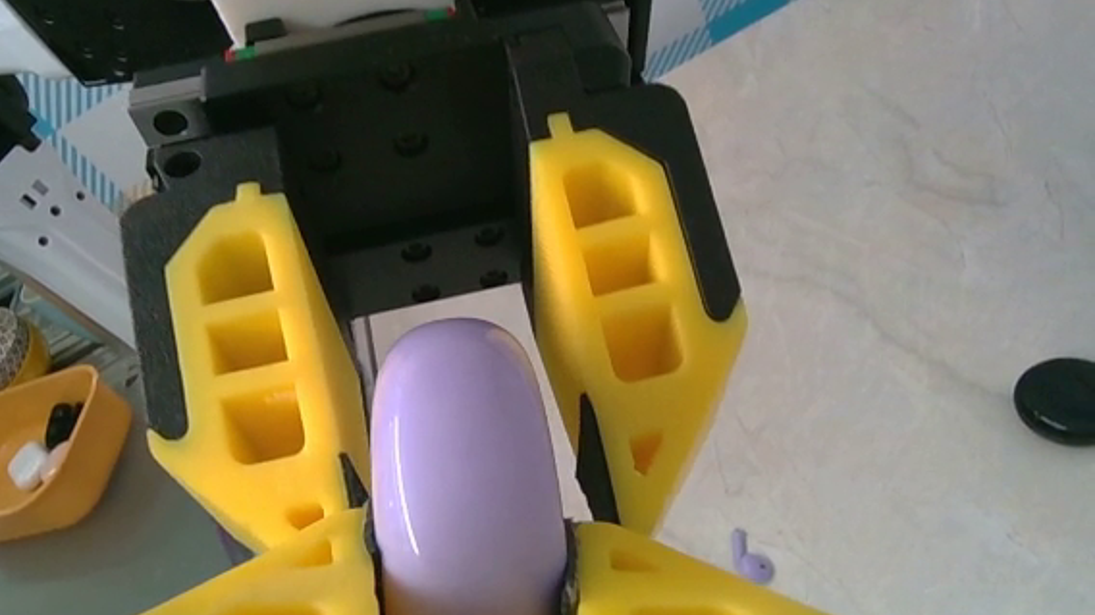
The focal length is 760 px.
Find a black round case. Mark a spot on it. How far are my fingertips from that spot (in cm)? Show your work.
Where the fingertips would meet: pixel (481, 566), depth ~ 9.3 cm
Black round case: pixel (1067, 400), depth ~ 38.9 cm
Ahead = object depth - fingertip depth = 38.9 - 9.3 = 29.6 cm
Right of the fingertips ~ 30.9 cm
Down from the fingertips ~ 2.7 cm
Straight-line distance = sqrt(ahead**2 + right**2 + down**2) = sqrt(29.6**2 + 30.9**2 + 2.7**2) = 42.9 cm
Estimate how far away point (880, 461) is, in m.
0.43
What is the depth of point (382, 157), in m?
0.14
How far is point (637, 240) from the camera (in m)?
0.11
